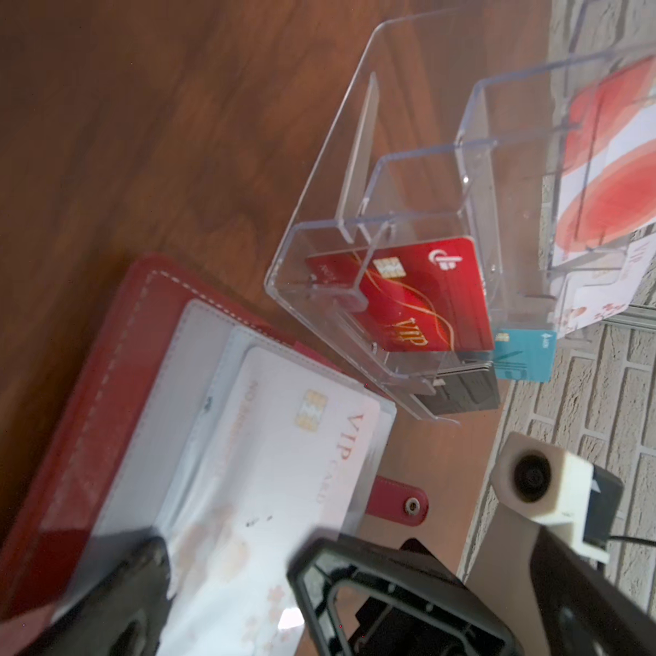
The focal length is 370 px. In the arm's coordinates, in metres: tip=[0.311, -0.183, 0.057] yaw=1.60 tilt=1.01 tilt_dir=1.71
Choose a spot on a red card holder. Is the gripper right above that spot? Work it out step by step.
Red card holder: pixel (109, 364)
Spot straight below the gripper: (264, 506)
Error right in the picture ≈ -0.028 m
Error up in the picture ≈ 0.051 m
Picture right, in the arm's axes = (cos(yaw), sin(yaw)) = (cos(1.60), sin(1.60)) = (-0.029, 1.000)
Picture up, in the arm's axes = (-sin(yaw), cos(yaw)) = (-1.000, -0.029)
Move = error right × picture right + error up × picture up = -0.028 × (-0.029, 1.000) + 0.051 × (-1.000, -0.029) = (-0.050, -0.029) m
New position = tip + move = (0.311, -0.183) + (-0.050, -0.029) = (0.261, -0.212) m
Distance to move = √((-0.050)² + (-0.029)²) = 0.058 m
Lined up (within 0.02 m)? 0.058 ≥ 0.02, so no
